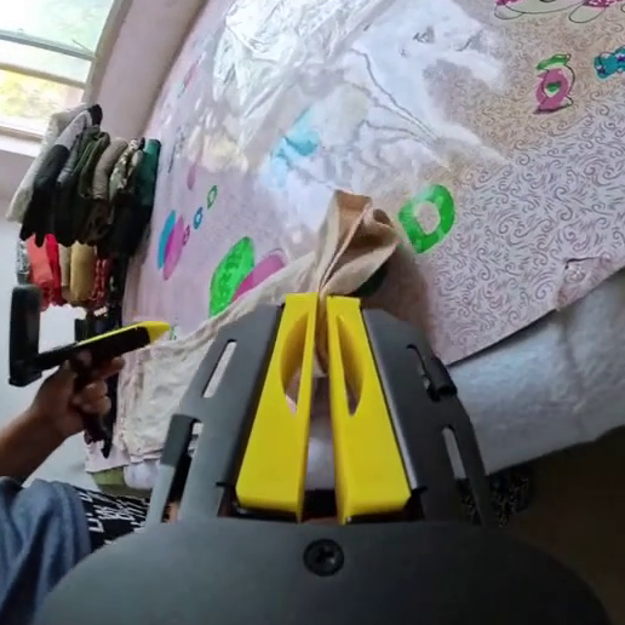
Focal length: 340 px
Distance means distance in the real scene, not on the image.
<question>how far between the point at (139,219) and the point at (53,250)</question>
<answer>About 0.62m.</answer>
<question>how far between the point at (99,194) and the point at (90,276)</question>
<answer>About 0.55m.</answer>
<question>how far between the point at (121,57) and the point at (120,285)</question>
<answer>About 1.73m.</answer>
